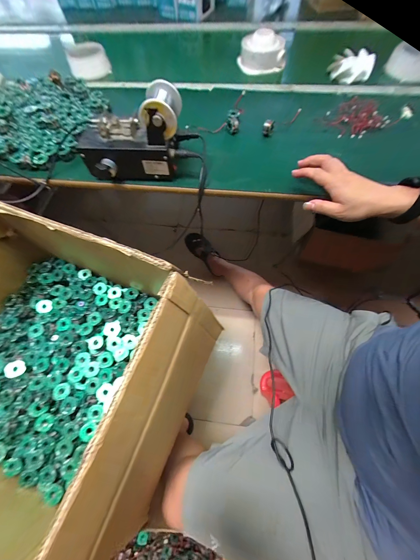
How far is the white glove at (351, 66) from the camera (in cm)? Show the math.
Edges: (327, 67), (374, 67)
Real span ≈ 13.8 cm
Span in pixels = 374 - 327 = 47 px
Focal length ≈ 220 px
Distance = focal length * real span / span in pixels = 220 * 13.8 / 47 = 64.6 cm
